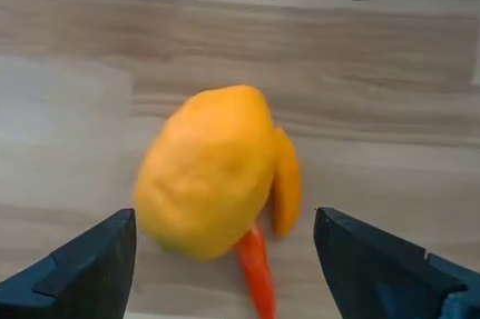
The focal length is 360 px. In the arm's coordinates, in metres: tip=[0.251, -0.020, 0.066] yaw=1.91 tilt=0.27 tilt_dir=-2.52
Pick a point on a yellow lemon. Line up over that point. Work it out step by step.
Yellow lemon: pixel (208, 172)
Spot straight below the gripper: (232, 203)
Gap right in the image ≈ -0.009 m
Gap up in the image ≈ 0.012 m
Image right, in the arm's axes = (cos(yaw), sin(yaw)) = (cos(1.91), sin(1.91)) = (-0.333, 0.943)
Image up, in the arm's axes = (-sin(yaw), cos(yaw)) = (-0.943, -0.333)
Move = gap right × image right + gap up × image up = -0.009 × (-0.333, 0.943) + 0.012 × (-0.943, -0.333) = (-0.008, -0.012) m
New position = tip + move = (0.251, -0.020) + (-0.008, -0.012) = (0.243, -0.032) m
Distance to move = √((-0.008)² + (-0.012)²) = 0.014 m
Already lined up (within 0.02 m)? 0.014 < 0.02, so yes
